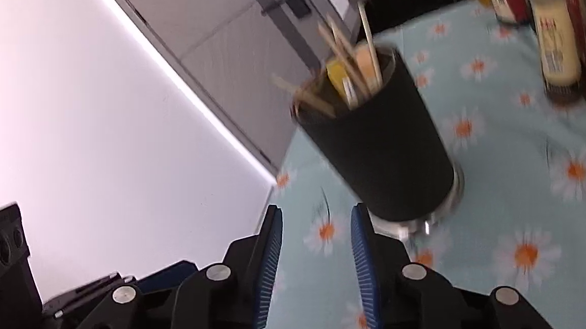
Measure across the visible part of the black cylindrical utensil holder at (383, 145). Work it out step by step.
Physical span ≈ 9.4 cm
Edges: (339, 174), (428, 114)
Span in pixels = √((428 − 339)² + (174 − 114)²) = 107 px
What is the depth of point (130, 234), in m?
1.220
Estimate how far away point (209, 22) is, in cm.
134.8
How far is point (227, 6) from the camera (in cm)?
127.6
